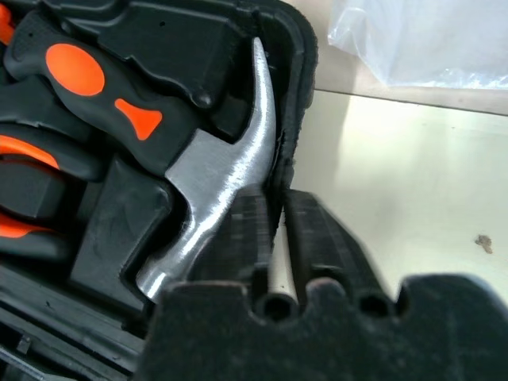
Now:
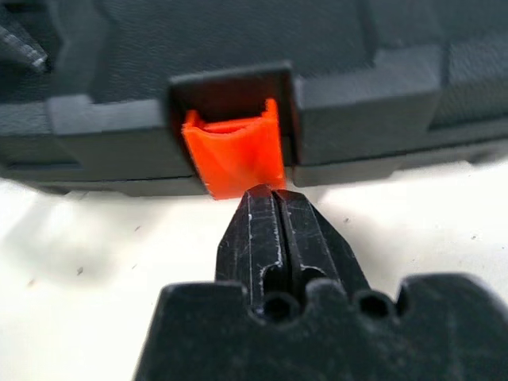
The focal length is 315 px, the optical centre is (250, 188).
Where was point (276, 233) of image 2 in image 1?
on the gripper
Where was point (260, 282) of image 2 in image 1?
on the gripper
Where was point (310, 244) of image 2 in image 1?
on the gripper
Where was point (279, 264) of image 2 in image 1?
on the gripper
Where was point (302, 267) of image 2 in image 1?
on the gripper
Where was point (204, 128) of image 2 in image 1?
out of view
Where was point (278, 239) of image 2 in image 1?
on the gripper
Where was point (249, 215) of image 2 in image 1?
on the gripper
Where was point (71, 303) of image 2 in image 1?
out of view
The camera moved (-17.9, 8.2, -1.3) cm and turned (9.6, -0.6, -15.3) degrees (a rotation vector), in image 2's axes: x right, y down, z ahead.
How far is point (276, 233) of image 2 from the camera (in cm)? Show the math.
In image 1: it moves with the camera, so can't triangulate
Depth ≈ 7.3 cm
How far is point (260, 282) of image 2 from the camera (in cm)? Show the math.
In image 1: it moves with the camera, so can't triangulate
Depth ≈ 6.1 cm
